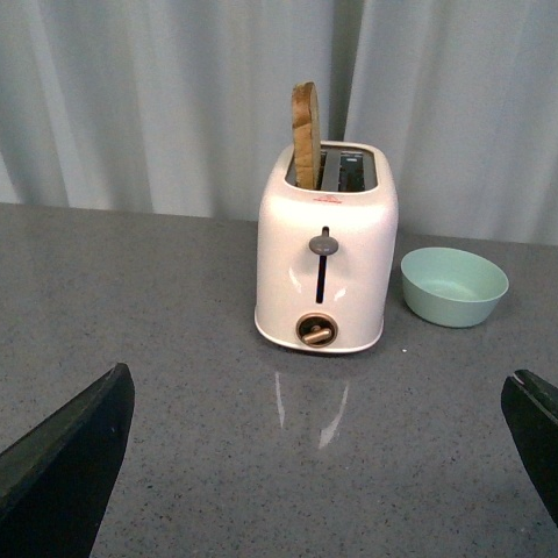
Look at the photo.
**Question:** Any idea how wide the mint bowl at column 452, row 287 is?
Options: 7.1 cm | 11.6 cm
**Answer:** 11.6 cm

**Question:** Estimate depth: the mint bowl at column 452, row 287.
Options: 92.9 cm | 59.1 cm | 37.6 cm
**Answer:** 59.1 cm

